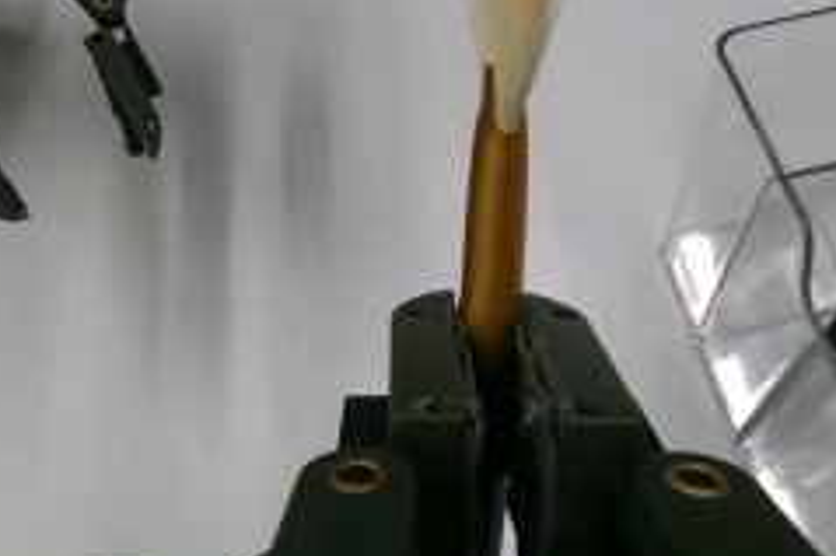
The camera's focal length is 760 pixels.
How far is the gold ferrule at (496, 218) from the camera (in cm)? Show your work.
True size ≈ 3.0 cm
Opposite edges: (485, 369), (503, 132)
Size in the image = sqrt((503 - 485)^2 + (369 - 132)^2) = 238 px
Distance = focal length * true size / size in the image = 760 * 3.0 / 238 = 9.6 cm
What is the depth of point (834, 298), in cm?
25.7
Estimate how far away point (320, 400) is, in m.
0.28
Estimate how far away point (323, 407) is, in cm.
27.3
